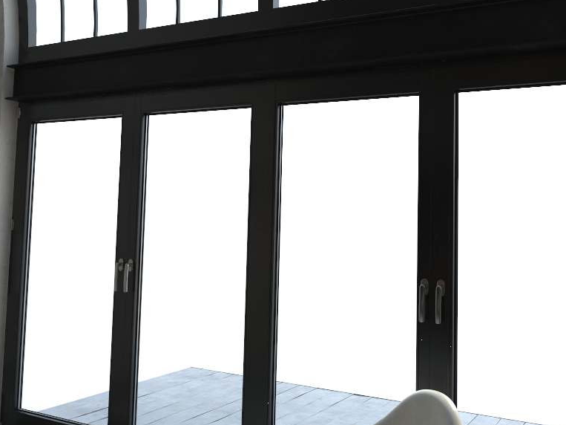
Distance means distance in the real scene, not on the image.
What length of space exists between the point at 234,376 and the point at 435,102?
4.37 meters

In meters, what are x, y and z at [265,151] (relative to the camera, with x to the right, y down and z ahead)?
(-0.10, -0.34, 3.70)

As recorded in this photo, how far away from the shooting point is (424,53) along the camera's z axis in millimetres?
3116

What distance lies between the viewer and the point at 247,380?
12.2 feet

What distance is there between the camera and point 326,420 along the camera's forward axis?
17.5 feet

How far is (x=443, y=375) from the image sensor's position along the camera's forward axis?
315 cm

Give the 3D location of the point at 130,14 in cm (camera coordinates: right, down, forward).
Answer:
(-100, -129, 423)

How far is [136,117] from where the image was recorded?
421cm

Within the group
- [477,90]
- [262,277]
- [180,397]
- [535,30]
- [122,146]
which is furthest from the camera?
[180,397]

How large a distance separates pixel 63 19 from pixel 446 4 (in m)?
2.82

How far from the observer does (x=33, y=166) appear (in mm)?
4757

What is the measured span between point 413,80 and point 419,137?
0.29 m

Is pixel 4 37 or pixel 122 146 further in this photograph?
pixel 4 37

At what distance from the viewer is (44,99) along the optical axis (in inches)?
184

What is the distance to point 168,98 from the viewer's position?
4076 mm

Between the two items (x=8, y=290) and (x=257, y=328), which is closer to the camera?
(x=257, y=328)

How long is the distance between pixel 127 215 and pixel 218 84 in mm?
1038

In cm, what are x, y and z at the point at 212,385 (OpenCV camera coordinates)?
(-67, 163, 640)

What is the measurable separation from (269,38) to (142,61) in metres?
0.95

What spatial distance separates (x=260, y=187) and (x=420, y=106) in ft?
3.34

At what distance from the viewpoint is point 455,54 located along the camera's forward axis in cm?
308

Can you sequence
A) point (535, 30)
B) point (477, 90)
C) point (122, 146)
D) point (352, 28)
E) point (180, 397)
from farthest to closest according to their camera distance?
point (180, 397)
point (122, 146)
point (352, 28)
point (477, 90)
point (535, 30)

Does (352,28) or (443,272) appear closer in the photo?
(443,272)
